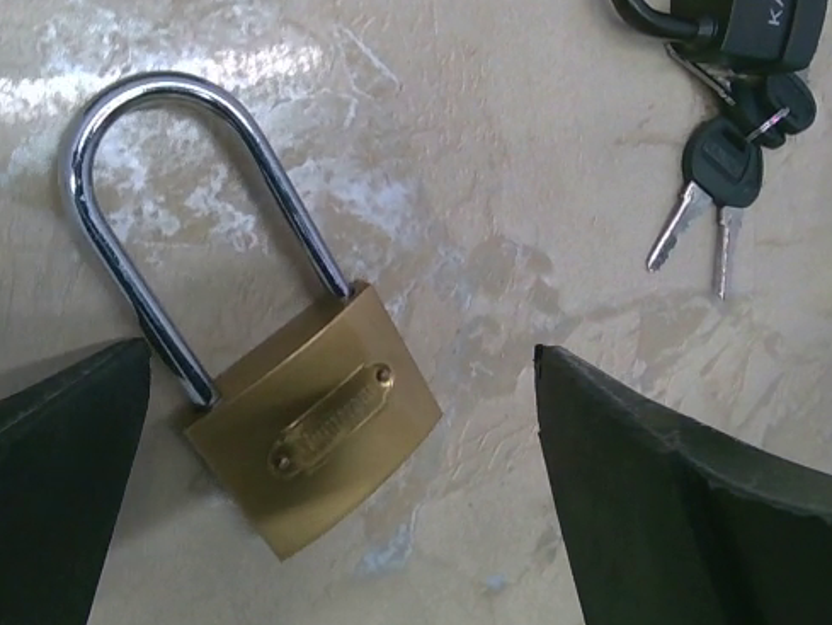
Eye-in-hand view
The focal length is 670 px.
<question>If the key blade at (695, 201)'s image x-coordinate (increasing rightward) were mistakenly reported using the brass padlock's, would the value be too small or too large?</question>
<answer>too small</answer>
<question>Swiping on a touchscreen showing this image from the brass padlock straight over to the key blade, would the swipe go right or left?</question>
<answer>right</answer>
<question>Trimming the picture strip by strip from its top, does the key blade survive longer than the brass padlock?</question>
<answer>no</answer>
